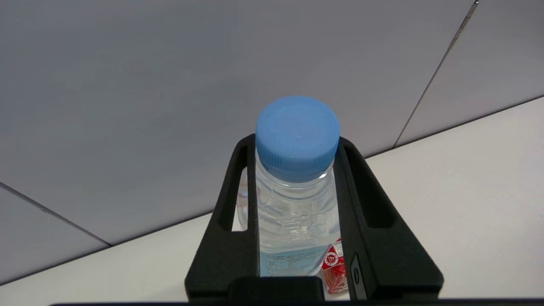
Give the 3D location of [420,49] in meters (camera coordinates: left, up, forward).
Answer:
(-0.136, 0.102, 0.256)

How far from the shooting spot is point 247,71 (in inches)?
8.05

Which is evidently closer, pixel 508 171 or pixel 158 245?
pixel 158 245

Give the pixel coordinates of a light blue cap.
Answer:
[297,136]

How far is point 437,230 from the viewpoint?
339 mm

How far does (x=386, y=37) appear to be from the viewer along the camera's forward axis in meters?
0.228

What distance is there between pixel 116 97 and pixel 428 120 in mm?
376

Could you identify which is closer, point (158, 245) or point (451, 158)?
point (158, 245)

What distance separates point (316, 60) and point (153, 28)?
12.3 centimetres

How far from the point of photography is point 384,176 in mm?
387

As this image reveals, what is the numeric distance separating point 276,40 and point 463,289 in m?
0.326

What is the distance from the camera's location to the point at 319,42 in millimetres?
208

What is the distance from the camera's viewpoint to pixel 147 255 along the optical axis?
331mm

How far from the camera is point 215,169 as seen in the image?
288 mm

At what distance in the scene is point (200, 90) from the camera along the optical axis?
20.1cm

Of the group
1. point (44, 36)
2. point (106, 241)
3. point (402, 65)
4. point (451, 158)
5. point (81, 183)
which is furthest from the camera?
point (451, 158)

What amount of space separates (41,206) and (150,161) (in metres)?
0.101

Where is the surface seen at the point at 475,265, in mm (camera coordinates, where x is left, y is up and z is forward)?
(-230, -126, 313)
